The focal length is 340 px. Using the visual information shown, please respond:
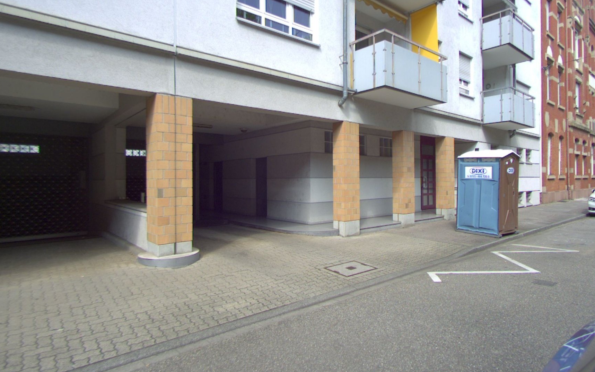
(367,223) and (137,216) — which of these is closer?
(137,216)

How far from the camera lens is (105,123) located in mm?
9095

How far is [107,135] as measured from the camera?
9.22m

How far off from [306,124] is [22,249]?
7.04m

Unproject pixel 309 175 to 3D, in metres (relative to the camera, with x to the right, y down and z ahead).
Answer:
(0.36, -0.30, 9.64)

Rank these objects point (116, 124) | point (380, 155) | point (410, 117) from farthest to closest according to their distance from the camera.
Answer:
point (380, 155)
point (410, 117)
point (116, 124)

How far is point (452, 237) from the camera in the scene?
28.2 ft

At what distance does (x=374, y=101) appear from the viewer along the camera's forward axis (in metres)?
9.24

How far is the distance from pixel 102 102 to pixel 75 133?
11.6 ft

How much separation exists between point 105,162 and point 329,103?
6133mm

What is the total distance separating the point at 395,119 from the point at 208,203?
8.56 metres

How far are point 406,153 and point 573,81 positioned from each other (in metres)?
19.0

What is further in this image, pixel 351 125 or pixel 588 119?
pixel 588 119

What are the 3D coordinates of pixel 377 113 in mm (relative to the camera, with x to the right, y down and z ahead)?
(2203, -1897, 9344)

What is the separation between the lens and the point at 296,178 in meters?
10.1

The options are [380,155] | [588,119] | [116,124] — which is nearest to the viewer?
[116,124]

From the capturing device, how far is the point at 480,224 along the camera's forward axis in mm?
9191

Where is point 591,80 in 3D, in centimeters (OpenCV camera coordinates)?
(2123, -733, 2457)

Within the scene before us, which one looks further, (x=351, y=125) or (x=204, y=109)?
(x=204, y=109)

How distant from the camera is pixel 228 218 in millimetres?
13281

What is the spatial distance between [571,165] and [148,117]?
83.3ft

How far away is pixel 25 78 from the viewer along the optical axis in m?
4.79

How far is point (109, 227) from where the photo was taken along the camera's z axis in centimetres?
878
